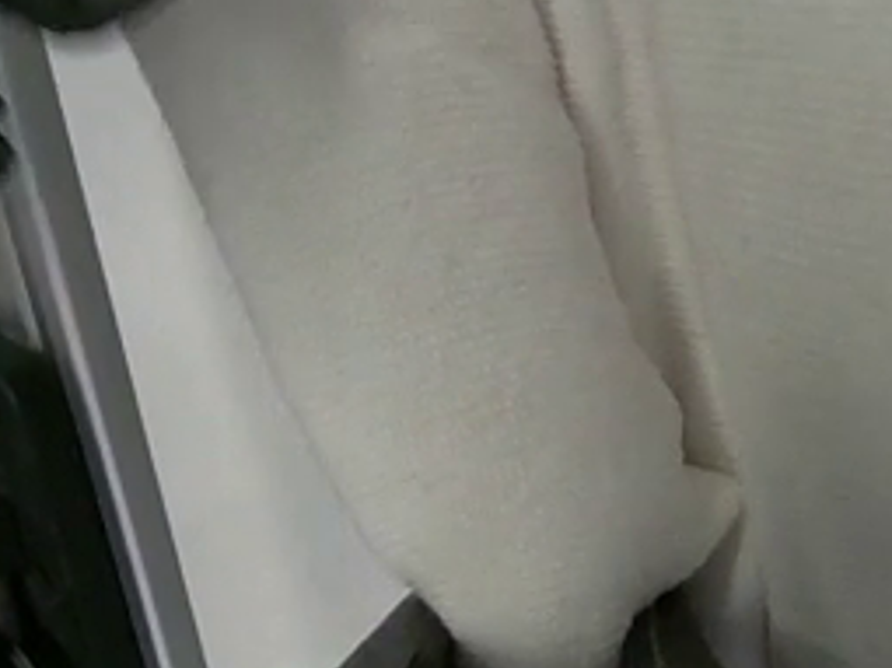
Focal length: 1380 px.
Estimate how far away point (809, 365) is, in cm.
12.6
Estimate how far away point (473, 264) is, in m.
0.125
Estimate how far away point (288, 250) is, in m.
0.127
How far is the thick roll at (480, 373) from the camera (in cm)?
13.3
